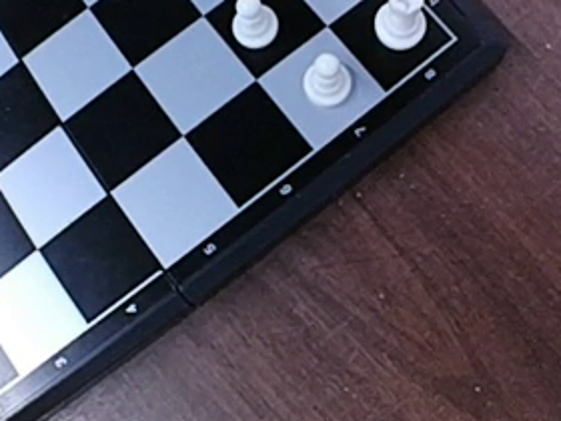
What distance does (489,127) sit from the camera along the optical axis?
23.9cm

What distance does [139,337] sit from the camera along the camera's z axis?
8.71 inches

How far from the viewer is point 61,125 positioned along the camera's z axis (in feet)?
0.76

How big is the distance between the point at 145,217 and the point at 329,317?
7.1 cm

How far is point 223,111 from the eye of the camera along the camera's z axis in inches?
9.01

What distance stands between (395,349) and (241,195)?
0.245 feet

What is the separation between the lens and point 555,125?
0.24 meters

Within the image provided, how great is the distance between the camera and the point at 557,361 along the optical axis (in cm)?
22.5

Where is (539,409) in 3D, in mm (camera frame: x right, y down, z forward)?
(90, 73, 223)

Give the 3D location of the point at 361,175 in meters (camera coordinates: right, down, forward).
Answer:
(0.027, -0.012, 0.227)

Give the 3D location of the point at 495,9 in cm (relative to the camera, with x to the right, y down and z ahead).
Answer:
(8.3, -7.6, 24.5)

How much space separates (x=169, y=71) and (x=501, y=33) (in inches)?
4.94

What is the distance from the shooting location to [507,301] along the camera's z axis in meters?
0.23

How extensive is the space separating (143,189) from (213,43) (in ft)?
0.19

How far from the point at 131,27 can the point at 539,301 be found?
6.94 inches

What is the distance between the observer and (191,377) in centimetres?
23.3

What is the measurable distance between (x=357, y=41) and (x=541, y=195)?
87mm

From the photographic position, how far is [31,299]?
8.83 inches
